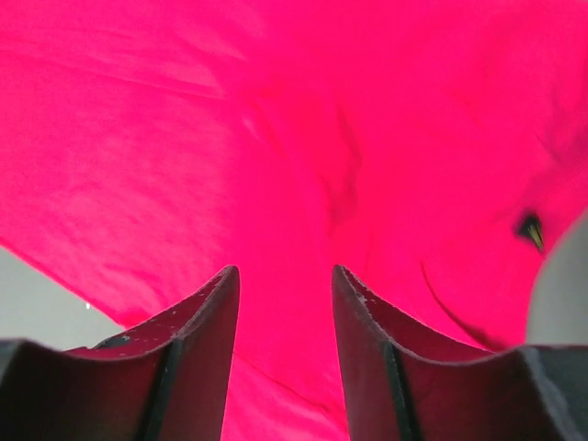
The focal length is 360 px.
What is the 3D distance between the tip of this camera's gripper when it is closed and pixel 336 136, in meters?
0.120

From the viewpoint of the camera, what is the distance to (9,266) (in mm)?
346

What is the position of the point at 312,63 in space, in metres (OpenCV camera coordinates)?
(0.012, -0.102, 0.230)

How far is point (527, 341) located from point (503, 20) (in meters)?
0.194

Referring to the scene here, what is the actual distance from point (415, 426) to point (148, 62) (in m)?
0.283

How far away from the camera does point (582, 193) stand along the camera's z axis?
203mm

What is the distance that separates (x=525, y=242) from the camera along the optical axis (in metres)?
0.218

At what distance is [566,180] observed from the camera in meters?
0.204

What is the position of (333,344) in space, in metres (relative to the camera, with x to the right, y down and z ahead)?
(0.030, 0.089, 0.266)

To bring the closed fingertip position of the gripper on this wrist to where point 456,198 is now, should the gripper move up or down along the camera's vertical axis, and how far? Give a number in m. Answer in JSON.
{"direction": "up", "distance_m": 0.036}

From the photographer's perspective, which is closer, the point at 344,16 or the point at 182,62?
the point at 344,16

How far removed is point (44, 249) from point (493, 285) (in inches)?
14.65

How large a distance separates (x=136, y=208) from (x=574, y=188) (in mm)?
302

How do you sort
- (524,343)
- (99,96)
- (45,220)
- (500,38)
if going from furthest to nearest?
1. (45,220)
2. (99,96)
3. (524,343)
4. (500,38)

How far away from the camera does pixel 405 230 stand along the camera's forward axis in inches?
9.31

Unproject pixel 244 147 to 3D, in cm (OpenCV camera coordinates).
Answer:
(-3.5, -5.4, 25.6)

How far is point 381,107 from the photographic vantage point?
22.4 cm

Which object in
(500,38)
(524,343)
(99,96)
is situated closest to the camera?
(500,38)

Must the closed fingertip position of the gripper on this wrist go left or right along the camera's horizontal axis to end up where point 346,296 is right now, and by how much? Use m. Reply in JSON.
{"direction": "right", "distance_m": 0.020}

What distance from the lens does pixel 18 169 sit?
31.7 centimetres

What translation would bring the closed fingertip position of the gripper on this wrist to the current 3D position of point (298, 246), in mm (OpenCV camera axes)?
(7, -4, 111)

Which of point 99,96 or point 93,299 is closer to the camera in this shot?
point 99,96

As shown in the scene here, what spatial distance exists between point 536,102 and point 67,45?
33.0cm

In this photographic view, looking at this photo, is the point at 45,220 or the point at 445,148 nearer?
the point at 445,148

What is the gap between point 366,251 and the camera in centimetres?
24.7

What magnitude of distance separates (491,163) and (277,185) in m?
0.136

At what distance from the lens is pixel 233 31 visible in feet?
0.788
